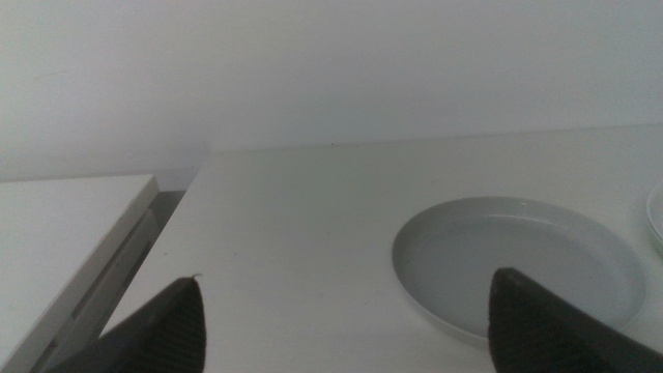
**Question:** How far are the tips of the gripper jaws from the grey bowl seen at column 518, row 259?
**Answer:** Approximately 0.306 m.

